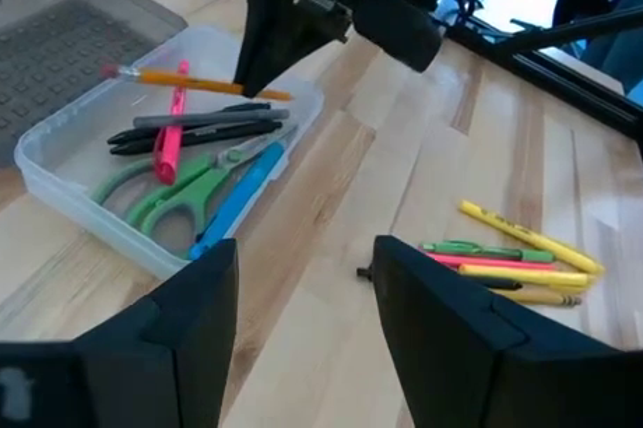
1. Is the gripper more to the left than the blue pen at column 249, row 183 is?
(A) No
(B) Yes
A
2. What's the spacing between the jaw tips and the pink pen at column 165, row 154?
(A) 21.2 cm
(B) 30.3 cm
(C) 43.3 cm
A
3. how far left or right do the fingers have to go to be in line with the yellow marker at column 576, row 259
(A) 25.9 cm to the right
(B) 25.9 cm to the left
A
4. hmm, the green-handled scissors... left of my hand or right?
(A) right
(B) left
B
5. What is the depth gap between the gripper fingertips and the green-handled scissors, along the approach direction only?
(A) 20.9 cm
(B) 205.2 cm
(C) 95.8 cm
(D) 44.7 cm
A
